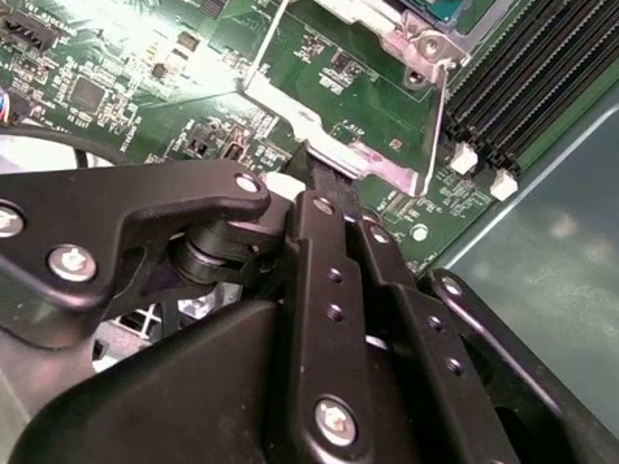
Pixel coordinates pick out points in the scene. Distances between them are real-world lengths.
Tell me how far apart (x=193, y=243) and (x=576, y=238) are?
13.7cm

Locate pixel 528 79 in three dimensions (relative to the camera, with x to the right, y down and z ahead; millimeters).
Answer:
(80, -56, 191)

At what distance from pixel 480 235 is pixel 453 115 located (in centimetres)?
5.7

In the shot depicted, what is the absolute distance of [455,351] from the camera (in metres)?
0.096

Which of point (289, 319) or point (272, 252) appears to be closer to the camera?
point (289, 319)

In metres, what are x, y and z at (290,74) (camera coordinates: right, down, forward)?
(-0.007, -0.059, 0.190)

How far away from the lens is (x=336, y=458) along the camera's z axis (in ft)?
0.205

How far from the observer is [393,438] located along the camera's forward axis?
7.9cm

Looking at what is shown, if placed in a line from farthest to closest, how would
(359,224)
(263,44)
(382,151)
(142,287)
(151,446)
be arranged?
(382,151), (263,44), (359,224), (142,287), (151,446)

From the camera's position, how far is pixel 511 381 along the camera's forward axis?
0.357 feet

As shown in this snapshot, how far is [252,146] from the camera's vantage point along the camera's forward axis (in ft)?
0.678

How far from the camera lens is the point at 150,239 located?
0.098 metres

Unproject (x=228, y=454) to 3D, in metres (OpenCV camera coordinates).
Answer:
(-0.010, 0.027, 0.063)

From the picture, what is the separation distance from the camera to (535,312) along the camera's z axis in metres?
0.198

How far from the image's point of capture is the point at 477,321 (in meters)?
0.118

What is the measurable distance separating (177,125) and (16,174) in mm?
127

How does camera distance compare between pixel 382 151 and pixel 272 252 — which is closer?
pixel 272 252

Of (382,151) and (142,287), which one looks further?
(382,151)

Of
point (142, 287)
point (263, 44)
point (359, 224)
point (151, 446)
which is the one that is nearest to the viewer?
point (151, 446)

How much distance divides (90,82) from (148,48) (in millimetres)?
28

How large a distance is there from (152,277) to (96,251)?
0.108ft

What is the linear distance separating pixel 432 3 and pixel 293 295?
0.419ft

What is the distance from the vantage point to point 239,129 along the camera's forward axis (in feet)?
0.664
